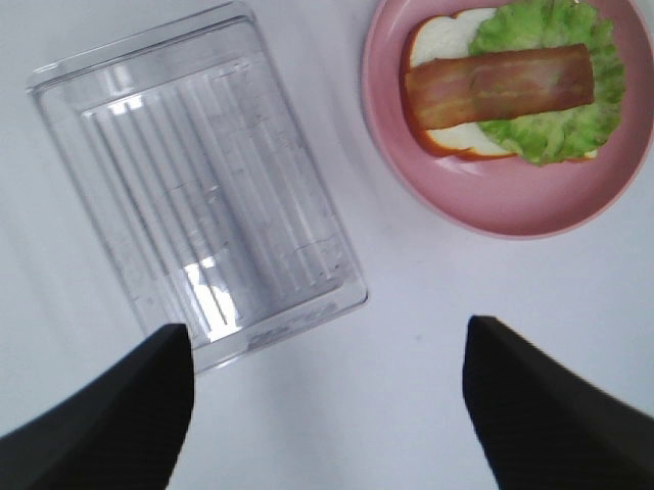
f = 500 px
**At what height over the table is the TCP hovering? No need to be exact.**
228 millimeters

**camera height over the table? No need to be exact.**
348 millimeters

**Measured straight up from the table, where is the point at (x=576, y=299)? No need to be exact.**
0 millimeters

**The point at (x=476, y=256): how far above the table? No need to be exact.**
0 millimeters

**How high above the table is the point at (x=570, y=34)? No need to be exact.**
29 millimeters

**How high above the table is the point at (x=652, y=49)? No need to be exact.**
35 millimeters

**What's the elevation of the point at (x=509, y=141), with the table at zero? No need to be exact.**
30 millimeters

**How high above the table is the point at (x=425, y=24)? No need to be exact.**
20 millimeters

